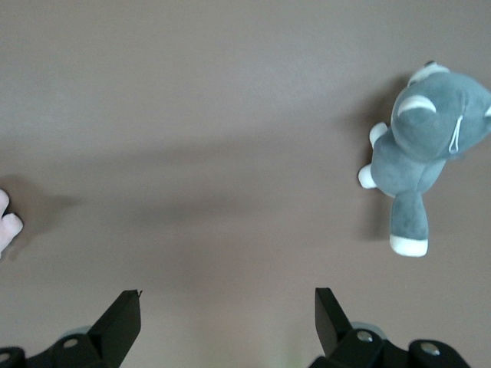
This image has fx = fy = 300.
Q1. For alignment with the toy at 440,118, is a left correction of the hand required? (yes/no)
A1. No.

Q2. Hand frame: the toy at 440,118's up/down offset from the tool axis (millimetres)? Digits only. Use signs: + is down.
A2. -117

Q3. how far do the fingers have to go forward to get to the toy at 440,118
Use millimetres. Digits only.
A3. 202

